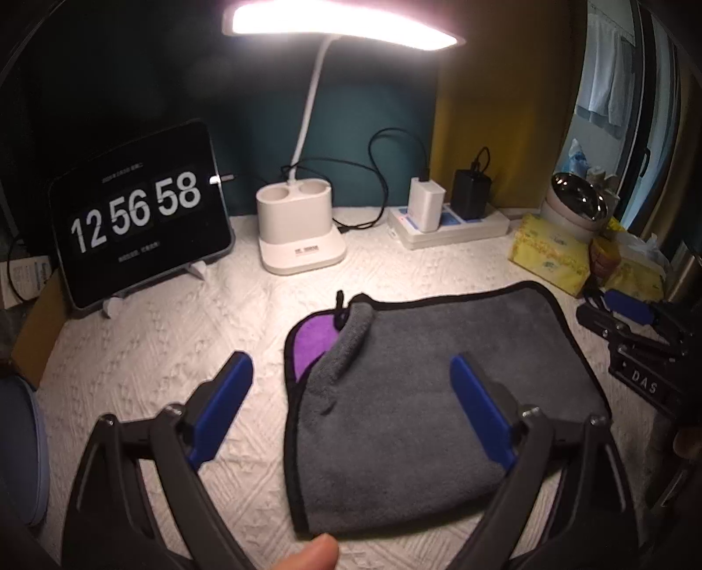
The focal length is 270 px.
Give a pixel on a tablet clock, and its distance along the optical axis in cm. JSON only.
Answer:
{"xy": [141, 215], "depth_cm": 24.1}

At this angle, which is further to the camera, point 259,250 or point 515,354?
point 259,250

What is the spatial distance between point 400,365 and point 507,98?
15.08 inches

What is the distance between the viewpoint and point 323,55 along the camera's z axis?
0.550 feet

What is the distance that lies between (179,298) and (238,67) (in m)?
0.28

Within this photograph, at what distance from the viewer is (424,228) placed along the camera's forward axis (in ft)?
1.06

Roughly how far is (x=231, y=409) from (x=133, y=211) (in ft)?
0.97

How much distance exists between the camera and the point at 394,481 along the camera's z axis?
0.437 ft

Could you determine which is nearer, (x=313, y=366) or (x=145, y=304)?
(x=313, y=366)

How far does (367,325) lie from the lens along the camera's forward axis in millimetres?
209

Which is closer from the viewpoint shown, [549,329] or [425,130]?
[549,329]

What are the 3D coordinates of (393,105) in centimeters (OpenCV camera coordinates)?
(5.5, -22.3, 28.0)

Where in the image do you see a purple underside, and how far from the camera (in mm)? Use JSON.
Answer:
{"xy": [312, 347], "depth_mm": 226}

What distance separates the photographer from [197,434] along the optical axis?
5.7 cm

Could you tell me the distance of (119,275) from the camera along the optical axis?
23.8 centimetres

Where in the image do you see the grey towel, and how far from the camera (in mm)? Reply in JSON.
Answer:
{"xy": [439, 395], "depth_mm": 189}

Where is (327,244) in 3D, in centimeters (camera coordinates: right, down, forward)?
(-2.7, -4.8, 32.4)

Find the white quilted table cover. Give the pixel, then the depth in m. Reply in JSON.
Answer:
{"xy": [184, 351], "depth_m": 0.214}

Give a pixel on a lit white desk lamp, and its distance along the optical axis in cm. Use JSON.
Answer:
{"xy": [303, 233], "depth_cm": 31.8}

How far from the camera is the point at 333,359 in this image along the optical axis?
0.621ft

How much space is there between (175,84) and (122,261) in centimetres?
22.8

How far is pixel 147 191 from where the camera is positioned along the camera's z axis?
0.786 ft
